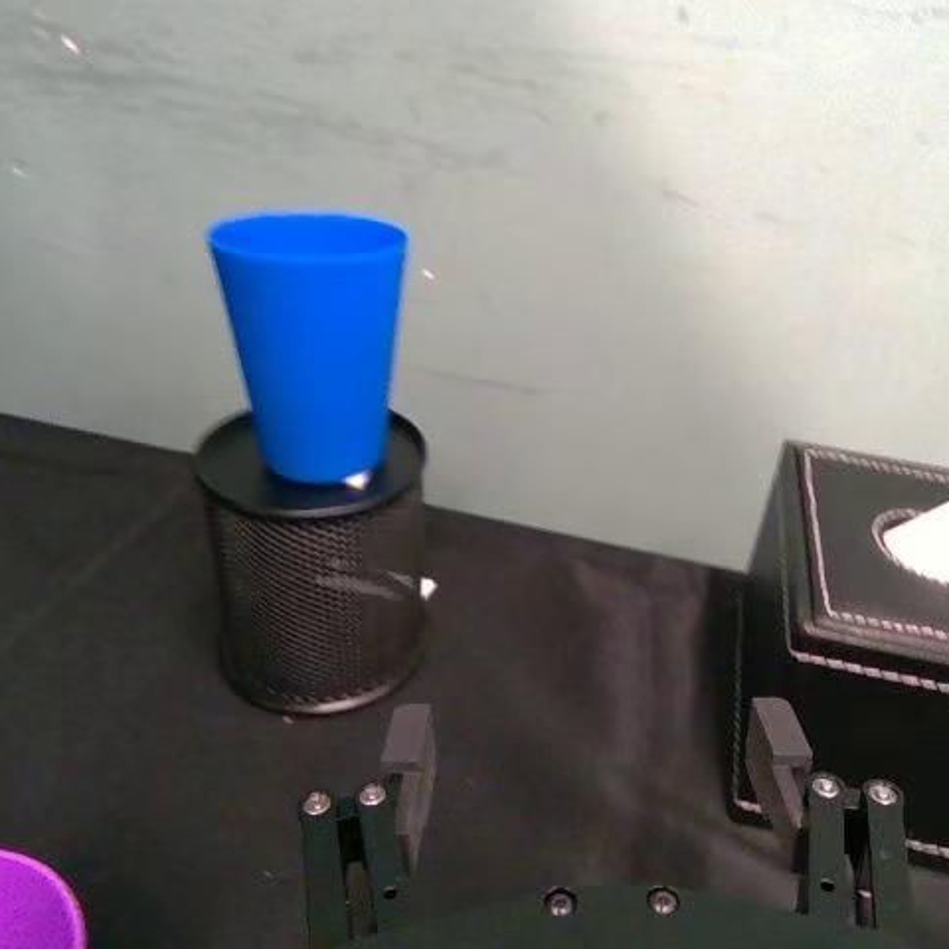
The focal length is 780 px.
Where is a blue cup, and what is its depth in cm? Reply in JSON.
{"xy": [309, 281], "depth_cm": 22.7}
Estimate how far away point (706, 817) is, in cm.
27.9
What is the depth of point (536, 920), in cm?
10.2
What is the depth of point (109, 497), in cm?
41.5
